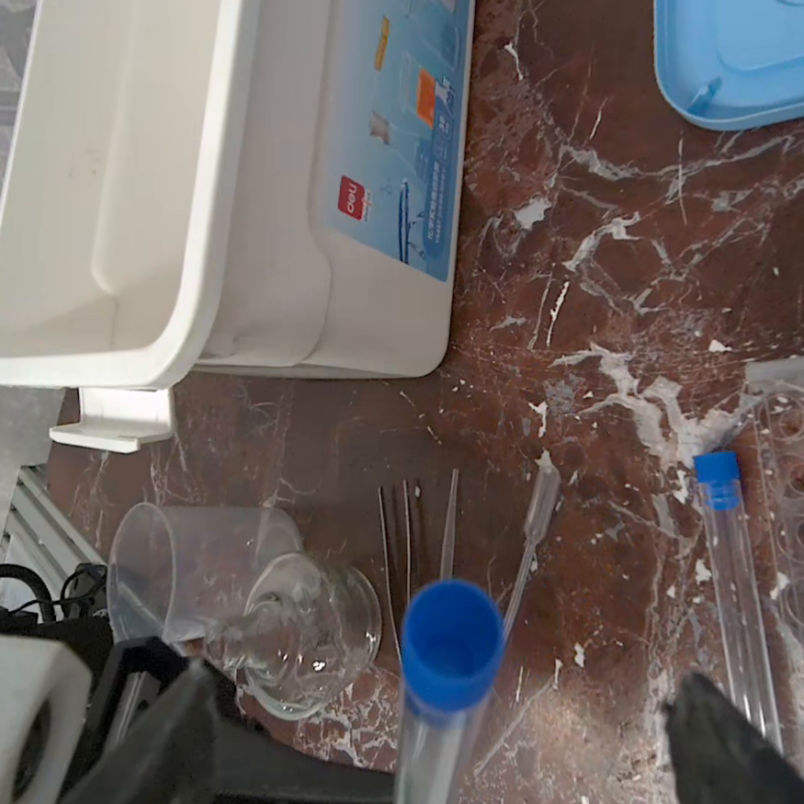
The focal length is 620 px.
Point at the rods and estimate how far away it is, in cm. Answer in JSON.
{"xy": [410, 558], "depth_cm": 34.9}
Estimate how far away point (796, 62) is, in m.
0.258
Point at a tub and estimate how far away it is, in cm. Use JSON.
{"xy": [165, 74], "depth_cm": 43.6}
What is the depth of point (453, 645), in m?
0.097
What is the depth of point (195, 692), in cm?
8.5
